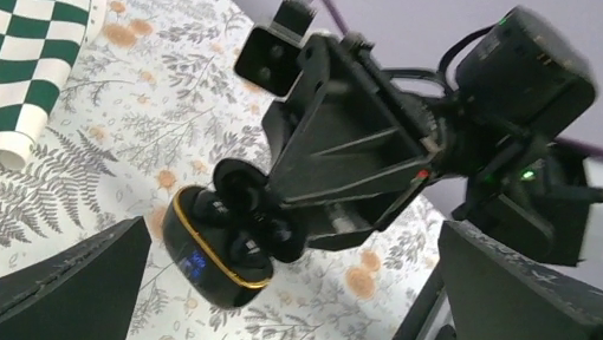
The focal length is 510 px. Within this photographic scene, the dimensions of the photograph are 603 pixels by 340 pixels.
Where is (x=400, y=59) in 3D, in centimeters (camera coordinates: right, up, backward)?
(14.1, 15.8, -72.9)

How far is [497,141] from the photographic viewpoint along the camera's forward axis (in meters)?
0.331

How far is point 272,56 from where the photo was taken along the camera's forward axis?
0.329 meters

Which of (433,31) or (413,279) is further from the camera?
(433,31)

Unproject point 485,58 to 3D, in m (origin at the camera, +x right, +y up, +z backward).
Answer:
(0.108, 0.066, -0.300)

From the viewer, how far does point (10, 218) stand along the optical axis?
1.314 feet

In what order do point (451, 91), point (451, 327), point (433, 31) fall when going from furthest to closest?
point (433, 31)
point (451, 327)
point (451, 91)

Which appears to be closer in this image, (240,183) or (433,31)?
(240,183)

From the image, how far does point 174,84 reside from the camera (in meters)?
0.605

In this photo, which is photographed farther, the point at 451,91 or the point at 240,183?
the point at 451,91

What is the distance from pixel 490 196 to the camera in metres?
0.324

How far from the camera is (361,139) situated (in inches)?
9.54

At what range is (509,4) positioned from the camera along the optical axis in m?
0.633

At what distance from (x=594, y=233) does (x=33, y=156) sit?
1.455ft

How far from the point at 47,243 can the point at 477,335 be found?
378 mm

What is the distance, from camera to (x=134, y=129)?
0.528 meters

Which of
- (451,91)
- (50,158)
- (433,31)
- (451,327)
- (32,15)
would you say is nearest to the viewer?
(451,91)

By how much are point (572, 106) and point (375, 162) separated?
0.440ft

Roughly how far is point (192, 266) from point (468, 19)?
1.906 feet

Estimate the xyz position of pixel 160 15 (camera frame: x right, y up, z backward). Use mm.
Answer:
(-188, 205, -672)

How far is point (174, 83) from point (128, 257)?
1.636ft

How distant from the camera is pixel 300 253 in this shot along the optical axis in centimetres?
20.9

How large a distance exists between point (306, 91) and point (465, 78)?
0.344 ft
